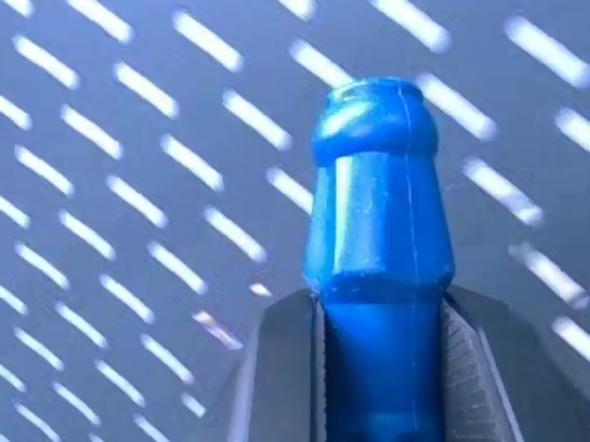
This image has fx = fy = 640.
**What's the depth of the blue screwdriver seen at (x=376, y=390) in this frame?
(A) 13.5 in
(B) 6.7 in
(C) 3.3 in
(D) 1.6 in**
C

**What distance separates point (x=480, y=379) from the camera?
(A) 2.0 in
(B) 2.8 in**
B

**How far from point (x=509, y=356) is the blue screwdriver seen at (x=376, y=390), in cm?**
2.0 cm

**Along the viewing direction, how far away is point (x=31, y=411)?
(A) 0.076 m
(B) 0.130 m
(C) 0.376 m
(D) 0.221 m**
D

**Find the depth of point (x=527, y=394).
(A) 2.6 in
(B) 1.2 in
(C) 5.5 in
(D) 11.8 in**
A

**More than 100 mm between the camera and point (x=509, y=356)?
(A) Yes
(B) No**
B

